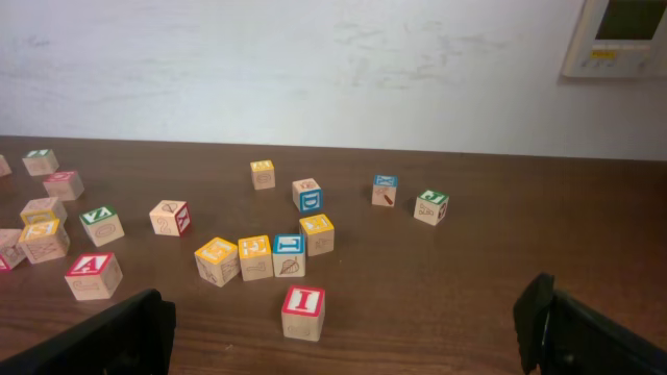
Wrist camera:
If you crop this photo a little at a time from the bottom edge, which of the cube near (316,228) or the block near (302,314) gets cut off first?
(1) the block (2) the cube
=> (1)
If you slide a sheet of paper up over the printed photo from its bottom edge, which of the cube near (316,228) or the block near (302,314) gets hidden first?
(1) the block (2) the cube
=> (1)
